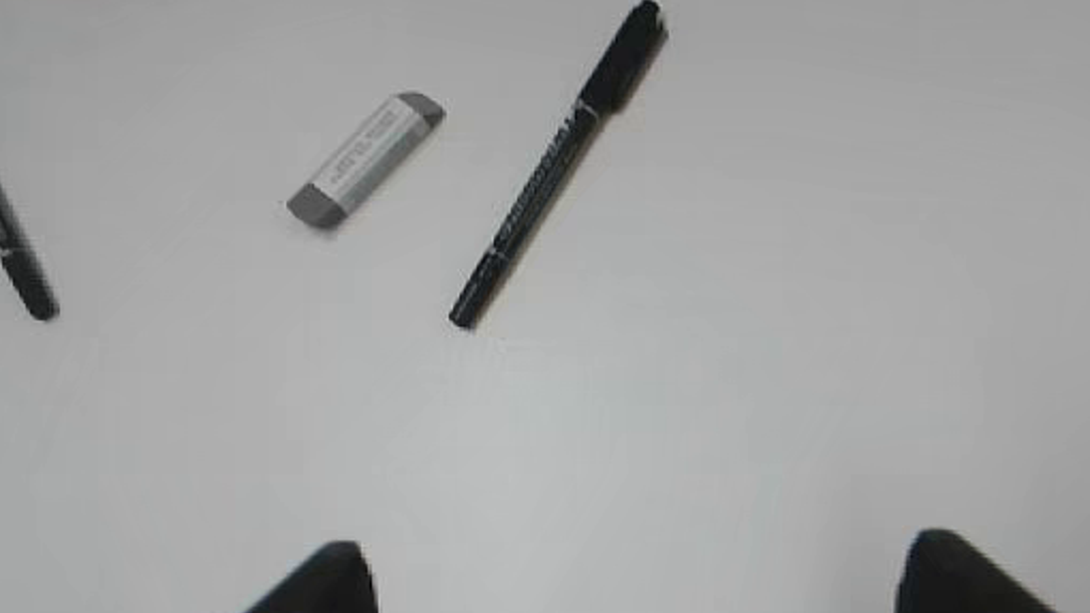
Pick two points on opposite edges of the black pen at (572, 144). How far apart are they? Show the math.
Actual size ≈ 13.6 cm
Edge pixels: (459, 326), (658, 7)
Size in pixels = √((658 - 459)² + (326 - 7)²) = 376 px
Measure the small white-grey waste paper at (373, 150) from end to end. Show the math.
Actual size ≈ 6.3 cm
Edge pixels: (305, 221), (426, 96)
Size in pixels = √((426 - 305)² + (221 - 96)²) = 174 px
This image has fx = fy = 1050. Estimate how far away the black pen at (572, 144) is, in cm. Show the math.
Distance from the camera = focal length × actual size / size in pixels = 1050 × 13.6 / 376 = 38.0 cm
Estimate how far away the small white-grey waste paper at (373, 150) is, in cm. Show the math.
Distance from the camera = focal length × actual size / size in pixels = 1050 × 6.3 / 174 = 38.0 cm
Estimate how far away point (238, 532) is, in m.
0.345
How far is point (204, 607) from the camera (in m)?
0.339
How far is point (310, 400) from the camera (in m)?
0.356
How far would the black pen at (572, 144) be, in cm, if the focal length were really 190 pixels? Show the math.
Distance from the camera = focal length × actual size / size in pixels = 190 × 13.6 / 376 = 6.9 cm
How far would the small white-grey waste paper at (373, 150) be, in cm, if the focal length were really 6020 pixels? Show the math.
Distance from the camera = focal length × actual size / size in pixels = 6020 × 6.3 / 174 = 218.0 cm
